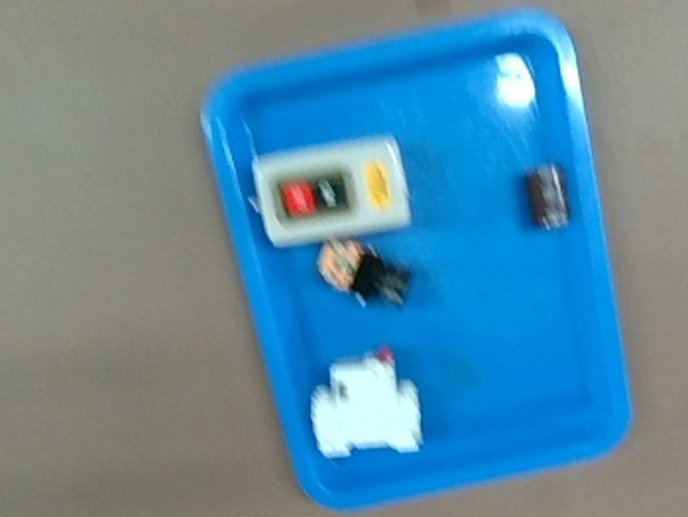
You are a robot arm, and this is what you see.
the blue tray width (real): 10.4 inches
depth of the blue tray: 23.6 inches
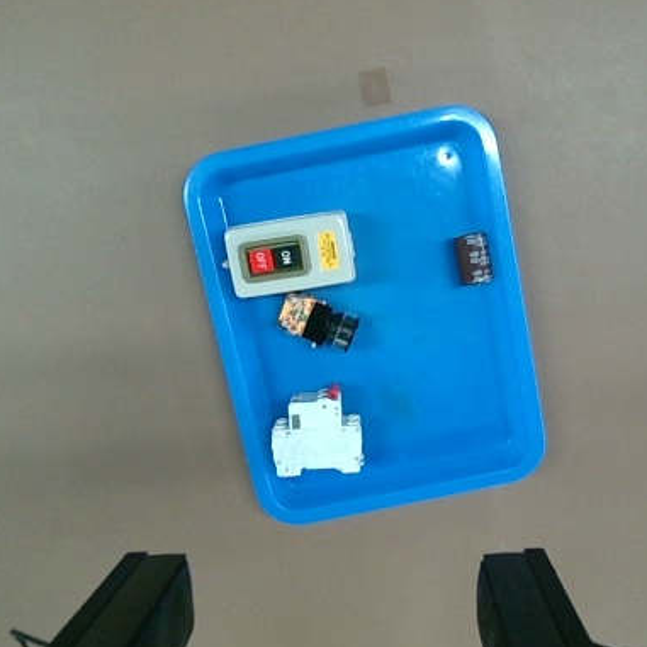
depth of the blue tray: 23.8 inches
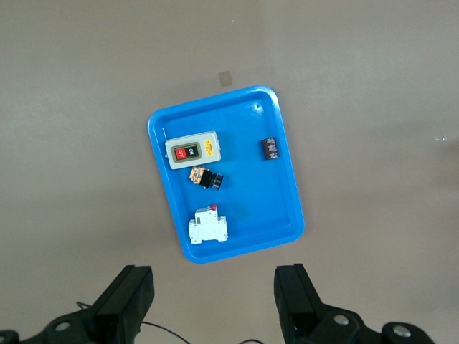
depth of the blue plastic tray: 23.7 inches
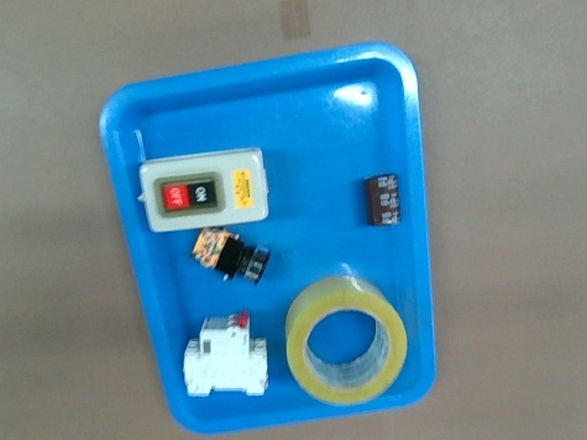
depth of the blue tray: 16.4 inches
